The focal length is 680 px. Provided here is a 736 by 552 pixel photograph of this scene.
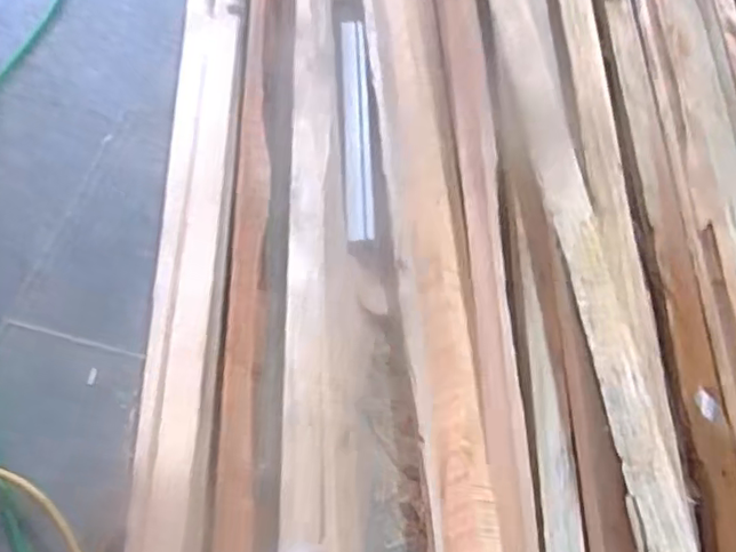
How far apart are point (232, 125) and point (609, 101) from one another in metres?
0.44

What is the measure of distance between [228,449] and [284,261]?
0.702 feet

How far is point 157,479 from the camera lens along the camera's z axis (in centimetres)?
61.8

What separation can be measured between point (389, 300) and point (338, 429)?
0.14 meters

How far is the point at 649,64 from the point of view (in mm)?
807

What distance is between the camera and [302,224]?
30.37 inches

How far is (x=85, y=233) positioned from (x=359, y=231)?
1.056 feet

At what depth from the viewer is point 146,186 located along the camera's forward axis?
0.82 metres

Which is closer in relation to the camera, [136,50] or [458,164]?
[458,164]

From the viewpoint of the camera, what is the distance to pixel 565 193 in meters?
0.66

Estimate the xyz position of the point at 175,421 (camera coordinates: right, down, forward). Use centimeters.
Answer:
(-18.5, 13.9, 64.3)

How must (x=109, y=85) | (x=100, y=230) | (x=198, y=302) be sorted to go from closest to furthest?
(x=198, y=302), (x=100, y=230), (x=109, y=85)

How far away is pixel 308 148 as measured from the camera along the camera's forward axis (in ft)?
2.69

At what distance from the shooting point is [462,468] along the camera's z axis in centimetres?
59.4

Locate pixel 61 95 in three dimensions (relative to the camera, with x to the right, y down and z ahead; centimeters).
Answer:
(-39.8, -23.4, 87.1)

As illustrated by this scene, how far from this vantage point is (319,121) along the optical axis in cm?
83.9

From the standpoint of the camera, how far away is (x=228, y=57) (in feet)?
2.85

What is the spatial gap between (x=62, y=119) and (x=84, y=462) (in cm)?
44.6

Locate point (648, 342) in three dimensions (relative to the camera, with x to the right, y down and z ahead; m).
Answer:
(0.245, 0.058, 0.601)

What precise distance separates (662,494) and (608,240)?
0.811 ft

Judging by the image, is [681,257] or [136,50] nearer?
[681,257]

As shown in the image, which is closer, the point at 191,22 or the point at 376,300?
the point at 376,300

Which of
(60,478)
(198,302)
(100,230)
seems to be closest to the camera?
(60,478)
